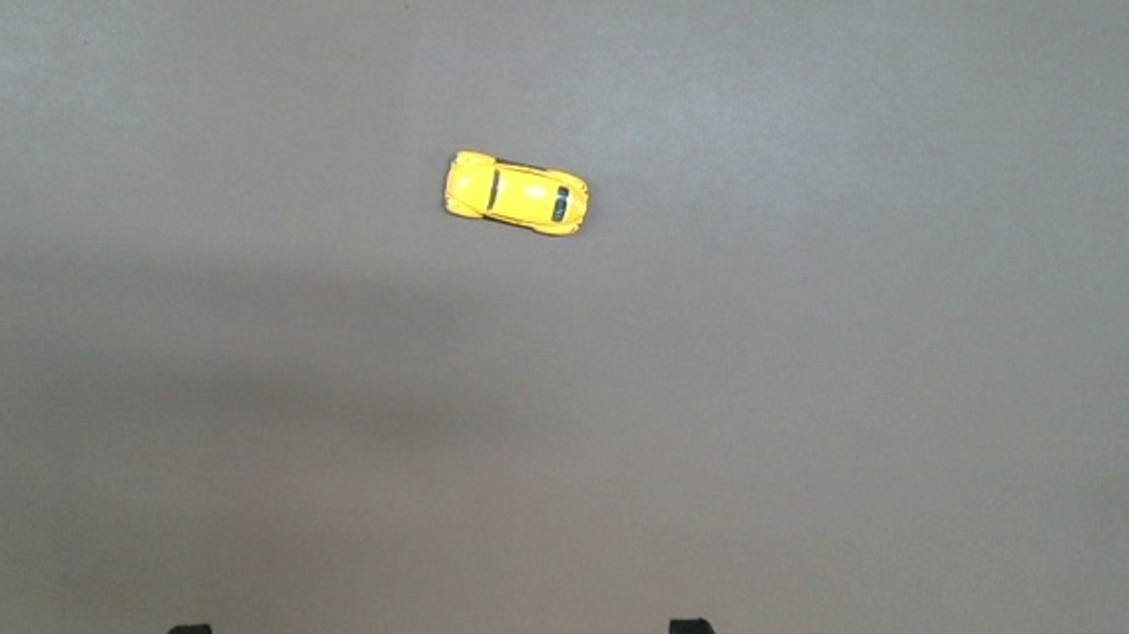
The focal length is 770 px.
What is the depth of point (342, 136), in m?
0.581
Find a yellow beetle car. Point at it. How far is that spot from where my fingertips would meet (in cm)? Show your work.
Where the fingertips would meet: pixel (444, 632), depth ≈ 16.4 cm
Yellow beetle car: pixel (519, 190), depth ≈ 54.3 cm
Forward = object depth - fingertip depth = 54.3 - 16.4 = 37.9 cm
Right of the fingertips ≈ 2.8 cm
Down from the fingertips ≈ -17.4 cm
Total distance = √(forward² + right² + down²) = √(37.9² + 2.8² + (-17.4)²) = 41.8 cm
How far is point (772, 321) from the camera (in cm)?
59.4
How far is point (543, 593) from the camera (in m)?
0.650
